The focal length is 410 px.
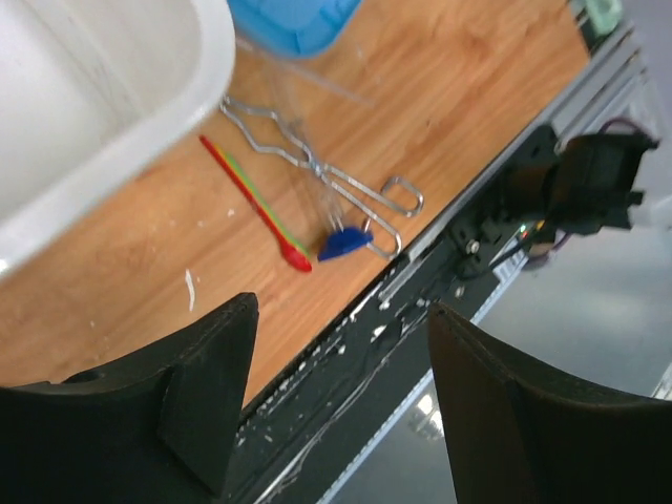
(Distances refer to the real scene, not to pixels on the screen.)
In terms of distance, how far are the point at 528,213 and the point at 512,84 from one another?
0.155 m

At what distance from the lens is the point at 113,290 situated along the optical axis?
12.15 inches

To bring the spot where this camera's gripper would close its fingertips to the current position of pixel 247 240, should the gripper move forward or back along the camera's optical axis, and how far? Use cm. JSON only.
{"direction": "forward", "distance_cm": 20.1}

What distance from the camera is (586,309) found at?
1.847ft

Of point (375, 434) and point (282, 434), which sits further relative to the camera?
point (375, 434)

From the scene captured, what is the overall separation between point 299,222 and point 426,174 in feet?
0.485

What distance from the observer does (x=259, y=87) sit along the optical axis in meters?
0.342

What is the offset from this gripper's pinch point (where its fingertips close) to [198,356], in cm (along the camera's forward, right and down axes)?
(-5.3, -3.3, 0.5)

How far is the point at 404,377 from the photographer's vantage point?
43.4 centimetres

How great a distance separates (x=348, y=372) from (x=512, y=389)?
342 mm

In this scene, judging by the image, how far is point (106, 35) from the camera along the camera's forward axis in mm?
291

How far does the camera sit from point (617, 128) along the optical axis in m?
0.557

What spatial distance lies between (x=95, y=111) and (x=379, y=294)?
0.938 ft

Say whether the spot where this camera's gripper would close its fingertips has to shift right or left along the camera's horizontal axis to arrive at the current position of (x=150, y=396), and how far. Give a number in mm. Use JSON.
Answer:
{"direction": "left", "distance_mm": 34}

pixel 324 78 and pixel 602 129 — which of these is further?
pixel 602 129

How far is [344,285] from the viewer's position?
395 mm

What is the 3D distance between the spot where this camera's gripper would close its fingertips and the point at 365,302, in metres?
0.262

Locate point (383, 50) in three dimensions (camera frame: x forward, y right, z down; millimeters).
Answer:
(390, 40, -196)

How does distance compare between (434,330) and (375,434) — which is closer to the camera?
(434,330)

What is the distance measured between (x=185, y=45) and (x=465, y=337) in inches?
6.37

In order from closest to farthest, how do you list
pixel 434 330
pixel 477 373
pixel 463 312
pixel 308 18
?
pixel 477 373 → pixel 434 330 → pixel 308 18 → pixel 463 312

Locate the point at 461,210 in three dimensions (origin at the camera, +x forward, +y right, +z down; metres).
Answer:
(0.448, 0.130, -0.049)

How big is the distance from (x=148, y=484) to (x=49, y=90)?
1.004 feet

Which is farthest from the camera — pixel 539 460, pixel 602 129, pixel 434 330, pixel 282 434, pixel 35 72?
pixel 602 129

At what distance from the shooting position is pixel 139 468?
0.070 m

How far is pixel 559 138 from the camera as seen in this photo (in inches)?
19.66

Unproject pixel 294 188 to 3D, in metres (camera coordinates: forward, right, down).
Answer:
(0.364, -0.042, -0.060)
